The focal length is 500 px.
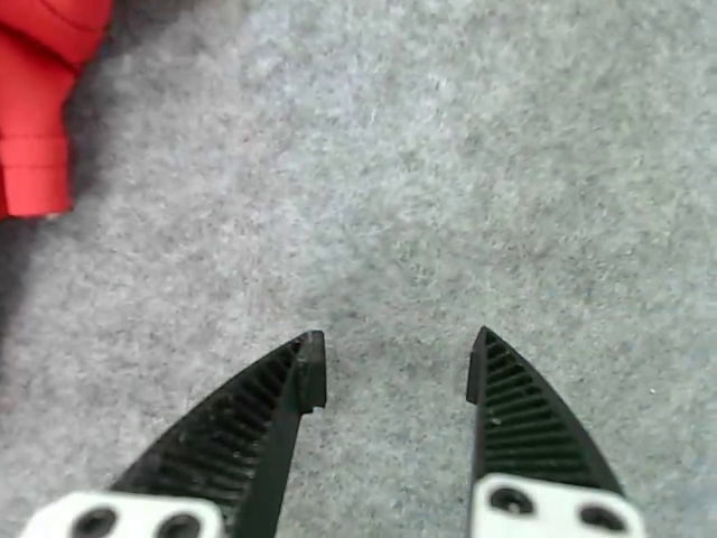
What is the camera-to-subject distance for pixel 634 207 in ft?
0.501

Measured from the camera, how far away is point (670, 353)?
156 millimetres

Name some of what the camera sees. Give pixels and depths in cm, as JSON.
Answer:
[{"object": "red shirt", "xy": [39, 101], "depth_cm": 11.9}]

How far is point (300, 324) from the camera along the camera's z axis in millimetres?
150

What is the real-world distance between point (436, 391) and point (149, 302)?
8.9cm

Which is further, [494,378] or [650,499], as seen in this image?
[650,499]

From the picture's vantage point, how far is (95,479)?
14.9 cm

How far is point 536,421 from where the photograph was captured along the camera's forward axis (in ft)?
0.311

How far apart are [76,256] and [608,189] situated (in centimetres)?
15.6

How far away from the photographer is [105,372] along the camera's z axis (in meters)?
0.148

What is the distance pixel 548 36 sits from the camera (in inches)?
5.82

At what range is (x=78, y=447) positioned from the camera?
148mm

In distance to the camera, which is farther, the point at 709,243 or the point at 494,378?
the point at 709,243

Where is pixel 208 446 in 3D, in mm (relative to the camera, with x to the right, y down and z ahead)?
(-27, 31, 91)

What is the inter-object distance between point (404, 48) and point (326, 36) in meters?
0.023

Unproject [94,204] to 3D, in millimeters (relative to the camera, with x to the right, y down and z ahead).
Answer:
(-74, -19, 143)
